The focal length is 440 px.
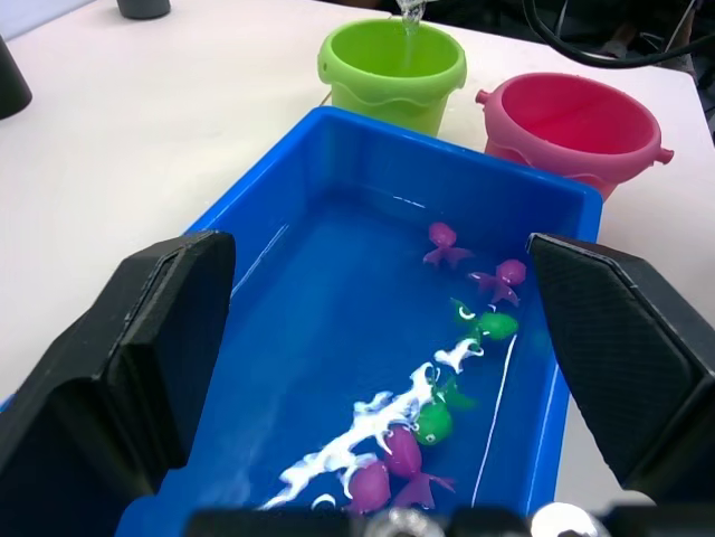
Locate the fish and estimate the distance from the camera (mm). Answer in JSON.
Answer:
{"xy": [430, 420], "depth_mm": 216}

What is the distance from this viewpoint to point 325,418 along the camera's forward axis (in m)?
0.224

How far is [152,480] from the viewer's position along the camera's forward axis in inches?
2.57

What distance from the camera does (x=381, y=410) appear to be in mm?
226

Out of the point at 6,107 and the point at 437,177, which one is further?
the point at 6,107

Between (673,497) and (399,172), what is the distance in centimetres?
26.6

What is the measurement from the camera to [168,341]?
2.44 inches

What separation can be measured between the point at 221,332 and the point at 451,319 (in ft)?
0.649

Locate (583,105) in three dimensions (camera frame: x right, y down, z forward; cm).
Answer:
(17.2, -12.3, 33.2)

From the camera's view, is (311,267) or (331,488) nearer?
(331,488)

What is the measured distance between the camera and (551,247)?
0.291 feet

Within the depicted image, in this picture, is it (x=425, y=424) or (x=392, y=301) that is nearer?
(x=425, y=424)

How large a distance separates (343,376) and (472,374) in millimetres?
71

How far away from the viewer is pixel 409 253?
30.7cm

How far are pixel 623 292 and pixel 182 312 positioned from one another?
0.223 ft

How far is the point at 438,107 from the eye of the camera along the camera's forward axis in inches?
12.97

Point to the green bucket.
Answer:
[393, 71]

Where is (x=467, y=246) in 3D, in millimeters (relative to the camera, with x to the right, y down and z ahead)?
(76, -15, 307)

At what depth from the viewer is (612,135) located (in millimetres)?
319
